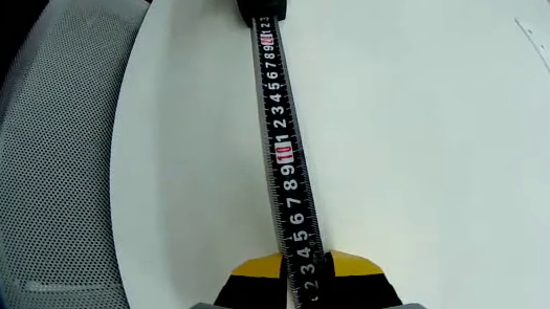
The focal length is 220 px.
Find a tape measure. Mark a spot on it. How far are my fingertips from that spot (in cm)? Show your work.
Where the fingertips would meet: pixel (315, 250), depth ≈ 12.5 cm
Tape measure: pixel (292, 206), depth ≈ 12.2 cm
Ahead = object depth - fingertip depth = 12.2 - 12.5 = -0.3 cm
Right of the fingertips ≈ -1.3 cm
Down from the fingertips ≈ -2.9 cm
Total distance = √(ahead² + right² + down²) = √((-0.3)² + (-1.3)² + (-2.9)²) = 3.2 cm
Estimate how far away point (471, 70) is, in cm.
16.4
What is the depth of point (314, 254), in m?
0.112
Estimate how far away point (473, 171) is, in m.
0.137
